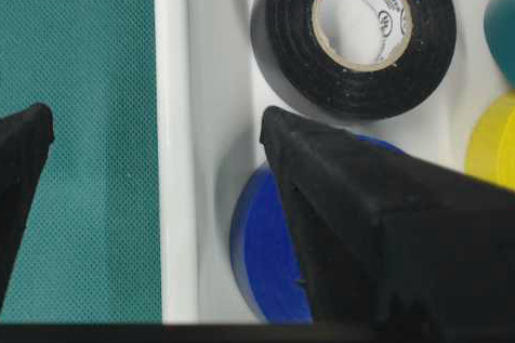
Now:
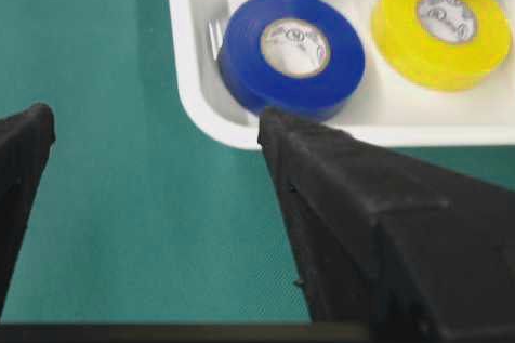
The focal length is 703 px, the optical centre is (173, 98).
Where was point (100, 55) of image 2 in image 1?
[46, 229]
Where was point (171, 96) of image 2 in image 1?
[153, 304]
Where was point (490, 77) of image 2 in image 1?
out of view
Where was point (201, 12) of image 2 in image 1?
[210, 144]
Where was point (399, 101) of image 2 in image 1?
hidden
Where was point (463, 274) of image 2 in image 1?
on the gripper
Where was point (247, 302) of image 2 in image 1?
out of view
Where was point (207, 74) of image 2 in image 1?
[210, 266]
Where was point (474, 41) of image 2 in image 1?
out of view
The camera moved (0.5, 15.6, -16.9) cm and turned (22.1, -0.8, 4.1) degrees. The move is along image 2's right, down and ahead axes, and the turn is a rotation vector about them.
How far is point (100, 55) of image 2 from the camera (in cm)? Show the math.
Same point in image 1: (46, 229)
Lens distortion: small
Corrected for the turn = (46, 229) rotated by (-22.1, 0.8, -4.1) degrees = (58, 558)
Shift in y = 558 - 55 = 503 px
Pixels from centre = 558 - 98 = 460 px
Depth = (focal length × move down - pixels from centre × move ahead) / shift = (703 × 15.6 - 460 × (-16.9)) / 503 = (10966.8 - (-7774)) / 503 = 18740.8 / 503 = 37.3 cm
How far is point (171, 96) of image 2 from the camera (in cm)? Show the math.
Same point in image 1: (153, 304)
Lens distortion: small
Corrected for the turn = (153, 304) rotated by (-22.1, 0.8, -4.1) degrees = (189, 656)
Shift in y = 656 - 96 = 560 px
Pixels from centre = 656 - 98 = 558 px
Depth = (focal length × move down - pixels from centre × move ahead) / shift = (703 × 15.6 - 558 × (-16.9)) / 560 = (10966.8 - (-9430.2)) / 560 = 20397 / 560 = 36.4 cm
